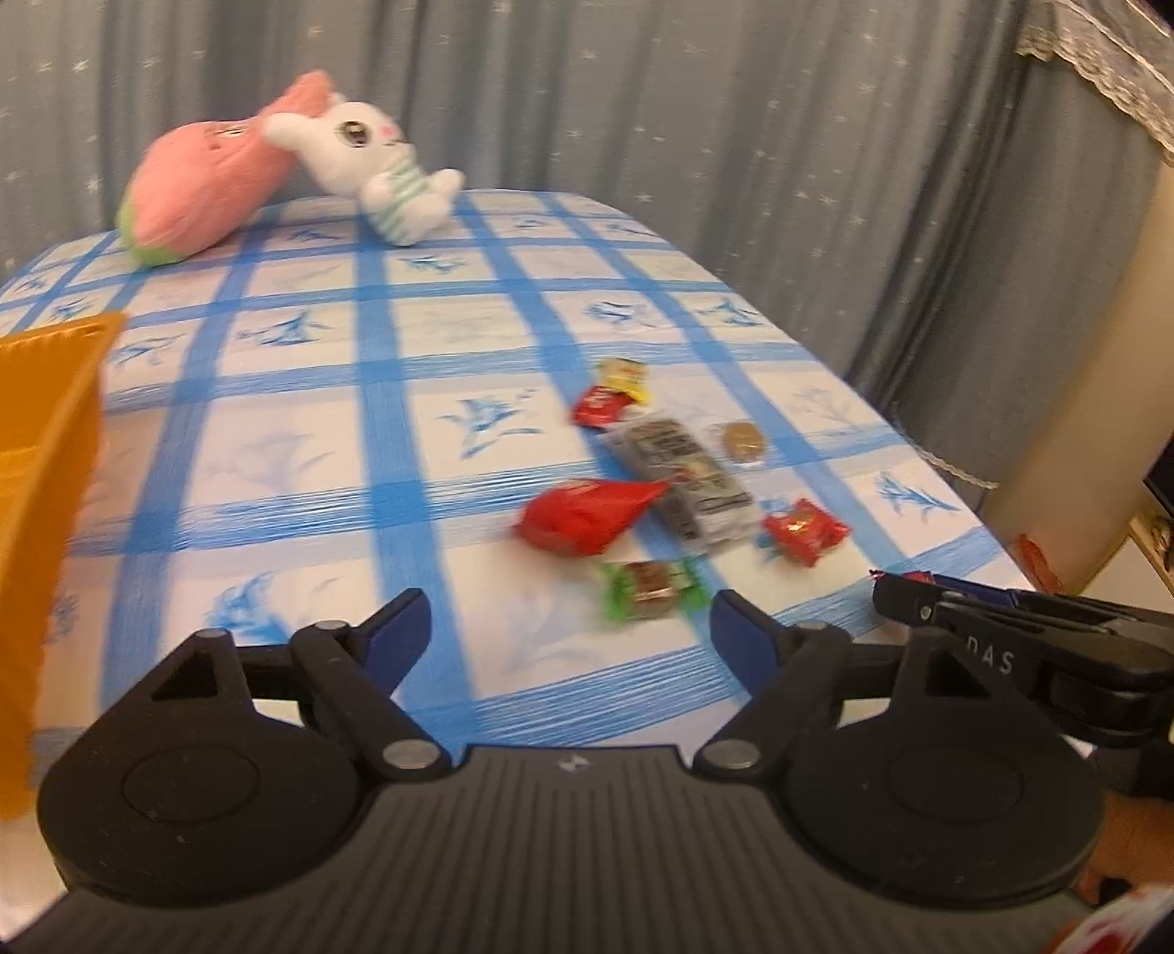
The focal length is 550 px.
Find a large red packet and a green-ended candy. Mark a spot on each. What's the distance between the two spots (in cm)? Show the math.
Large red packet: at (588, 514), depth ≈ 21.7 cm
Green-ended candy: at (650, 588), depth ≈ 20.8 cm
Offset across the image ≈ 3.7 cm
Depth offset = 21.7 − 20.8 = 0.9 cm
Straight-line distance = √(offset across the image² + depth offset²) = √(3.7² + 0.9²) = 3.8 cm
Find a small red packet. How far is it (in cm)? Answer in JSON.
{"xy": [804, 530], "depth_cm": 24.0}
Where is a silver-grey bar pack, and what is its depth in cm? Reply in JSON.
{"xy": [683, 474], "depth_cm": 25.3}
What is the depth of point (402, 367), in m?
0.319
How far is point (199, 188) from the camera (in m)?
0.347
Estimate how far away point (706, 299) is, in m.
0.469
